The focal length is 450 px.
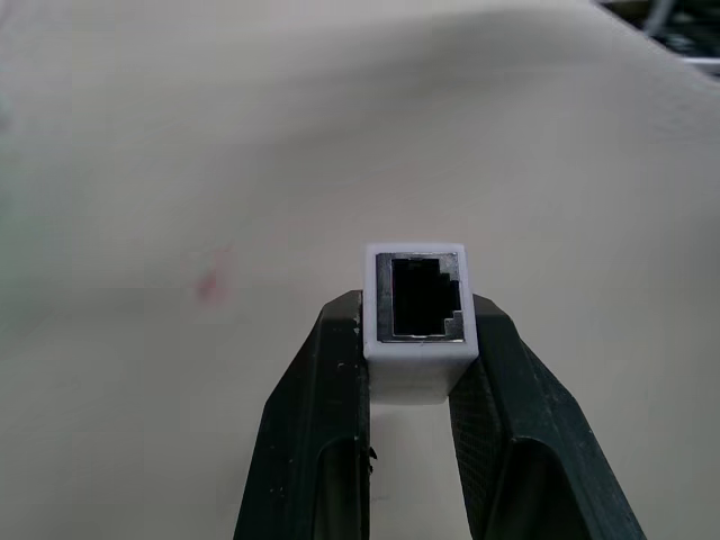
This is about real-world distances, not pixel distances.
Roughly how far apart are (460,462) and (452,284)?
0.107ft

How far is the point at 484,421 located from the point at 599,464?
0.016 m

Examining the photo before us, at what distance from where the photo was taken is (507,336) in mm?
74

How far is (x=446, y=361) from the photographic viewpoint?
7.2 cm

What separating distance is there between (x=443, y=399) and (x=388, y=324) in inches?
1.04

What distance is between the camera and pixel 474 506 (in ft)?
0.235

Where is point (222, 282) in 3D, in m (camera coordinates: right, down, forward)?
(-0.043, 0.004, 0.137)

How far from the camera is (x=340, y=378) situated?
66 mm

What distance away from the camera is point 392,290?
76mm

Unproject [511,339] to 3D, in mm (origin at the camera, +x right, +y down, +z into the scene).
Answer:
(25, 11, 74)

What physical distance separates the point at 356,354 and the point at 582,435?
3.4 centimetres

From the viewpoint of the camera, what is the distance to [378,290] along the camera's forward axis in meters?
0.076

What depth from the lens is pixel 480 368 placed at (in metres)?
0.069

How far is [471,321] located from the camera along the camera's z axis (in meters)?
0.073

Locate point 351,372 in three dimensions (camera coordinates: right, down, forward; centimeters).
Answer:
(-0.1, 1.5, 6.6)

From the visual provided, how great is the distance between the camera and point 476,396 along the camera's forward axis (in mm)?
69
